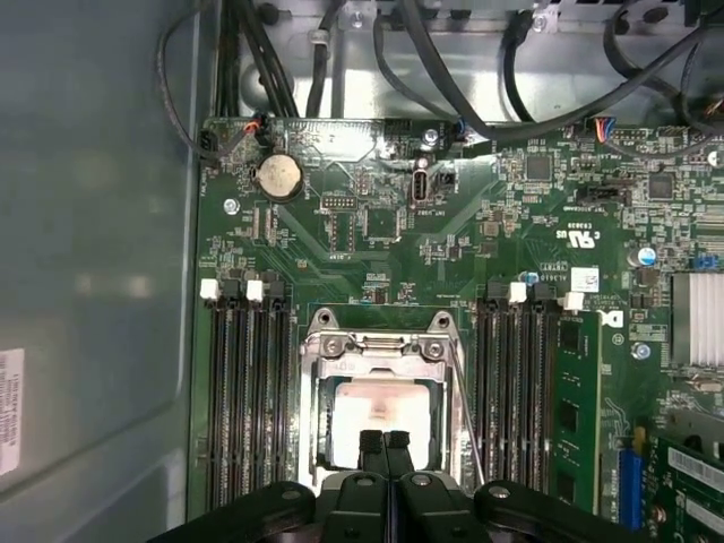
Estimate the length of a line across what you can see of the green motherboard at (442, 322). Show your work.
Physical span ≈ 22.3 cm
Edge pixels: (196, 316), (671, 328)
Apparent span = sqrt((671 - 196)^2 + (328 - 316)^2) = 475 px
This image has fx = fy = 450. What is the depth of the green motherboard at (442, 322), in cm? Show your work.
Distance from the camera = focal length * physical span / apparent span = 450 * 22.3 / 475 = 21.1 cm
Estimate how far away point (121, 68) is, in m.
0.150
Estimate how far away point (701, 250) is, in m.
0.209
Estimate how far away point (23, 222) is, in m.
0.107
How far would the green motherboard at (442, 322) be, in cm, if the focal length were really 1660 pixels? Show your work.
Distance from the camera = focal length * physical span / apparent span = 1660 * 22.3 / 475 = 77.9 cm
